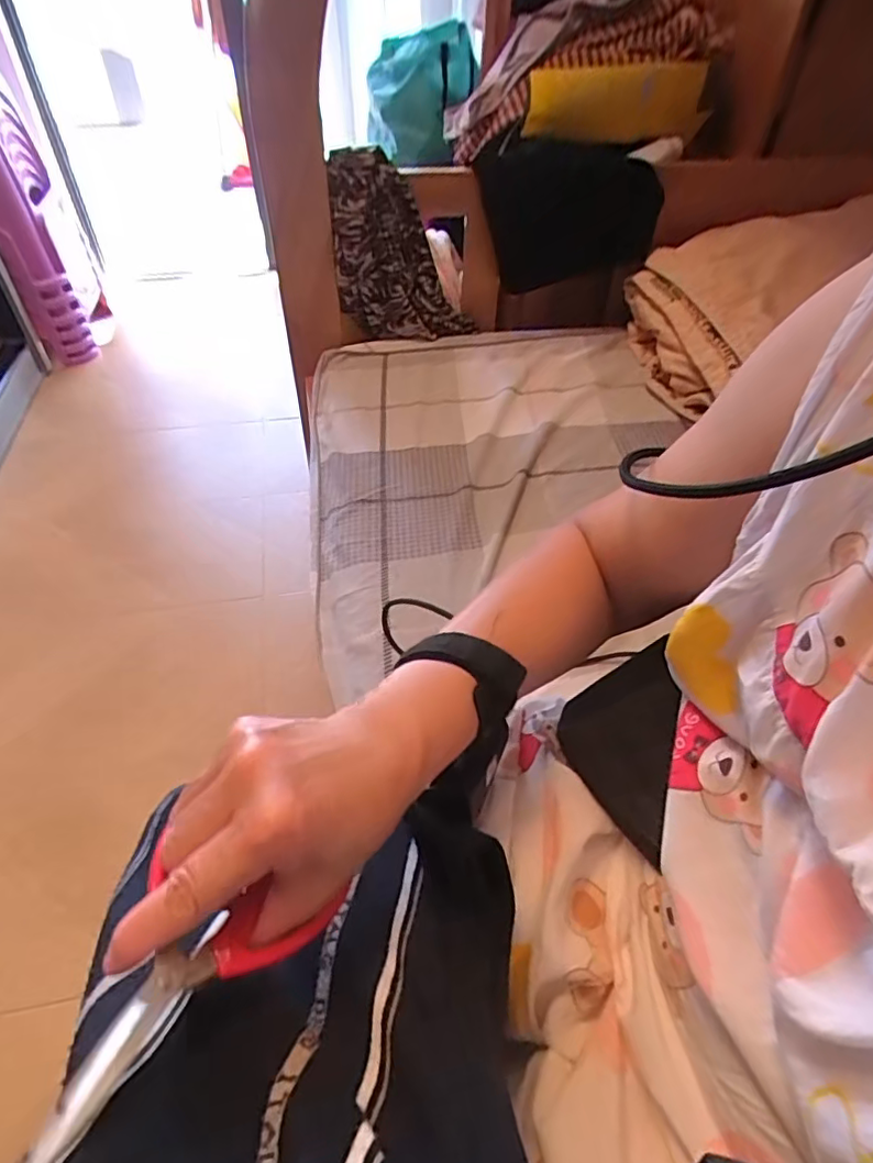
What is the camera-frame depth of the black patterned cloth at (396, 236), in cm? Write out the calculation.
Edge pixels: (335, 150), (422, 340)
Physical span parallel to the image plane ≈ 33.7 cm
Span in pixels = √((422 − 335)² + (340 − 150)²) = 209 px
Focal length ≈ 610 px
Depth = focal length × physical span ÷ span in pixels = 610 × 33.7 ÷ 209 = 98.4 cm
